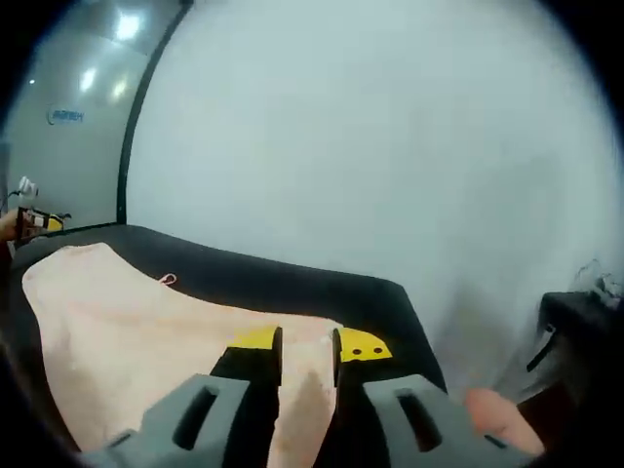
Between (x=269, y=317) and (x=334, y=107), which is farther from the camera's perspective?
(x=334, y=107)

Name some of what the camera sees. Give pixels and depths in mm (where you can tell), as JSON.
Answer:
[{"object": "pink towel", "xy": [136, 331]}, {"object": "black tabletop", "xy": [322, 288], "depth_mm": 430}]

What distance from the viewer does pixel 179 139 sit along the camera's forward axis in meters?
0.617

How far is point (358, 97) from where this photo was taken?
0.458m

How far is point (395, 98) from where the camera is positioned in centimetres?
43.3

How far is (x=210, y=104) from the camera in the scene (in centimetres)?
56.7

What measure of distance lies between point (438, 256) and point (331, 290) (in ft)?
1.021

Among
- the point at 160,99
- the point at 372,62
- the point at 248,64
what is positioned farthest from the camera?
the point at 160,99

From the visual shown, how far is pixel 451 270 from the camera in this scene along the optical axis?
1.548 ft

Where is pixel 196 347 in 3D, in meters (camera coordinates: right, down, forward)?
(-0.137, 0.137, 0.189)

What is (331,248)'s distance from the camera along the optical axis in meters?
0.546

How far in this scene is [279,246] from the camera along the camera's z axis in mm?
580

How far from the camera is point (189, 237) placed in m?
0.662

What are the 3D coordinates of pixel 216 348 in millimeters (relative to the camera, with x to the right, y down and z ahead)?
(-113, 138, 199)

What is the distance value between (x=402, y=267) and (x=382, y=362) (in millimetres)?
491

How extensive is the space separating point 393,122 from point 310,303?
1.570 ft

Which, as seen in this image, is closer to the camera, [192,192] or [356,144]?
[356,144]

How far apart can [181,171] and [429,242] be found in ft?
2.787
